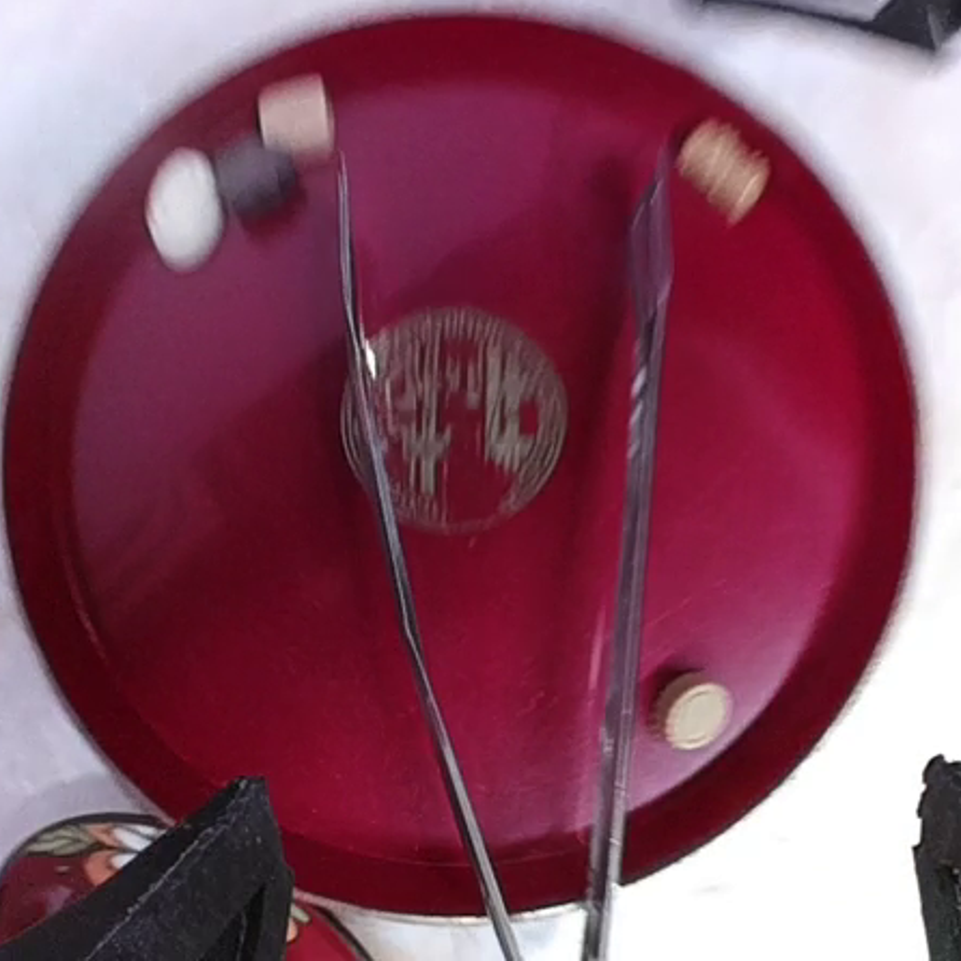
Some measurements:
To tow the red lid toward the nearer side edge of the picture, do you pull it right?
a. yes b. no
b
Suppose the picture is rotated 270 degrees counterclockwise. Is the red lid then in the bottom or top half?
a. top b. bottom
a
